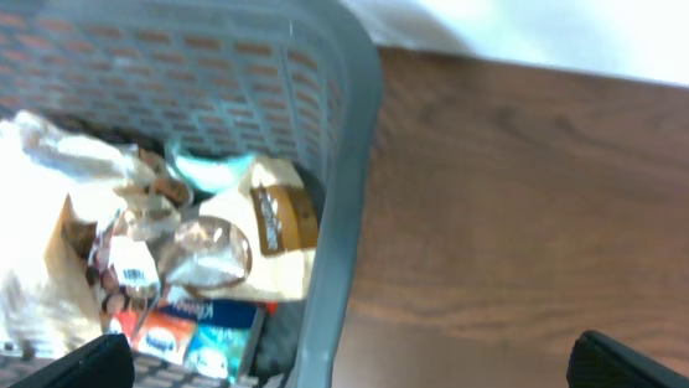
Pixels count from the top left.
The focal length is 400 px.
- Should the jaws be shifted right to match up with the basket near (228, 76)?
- No
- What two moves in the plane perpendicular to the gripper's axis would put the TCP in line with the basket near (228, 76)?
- Left by 3.9 in / up by 1.8 in
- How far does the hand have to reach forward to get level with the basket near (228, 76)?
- 10.0 in
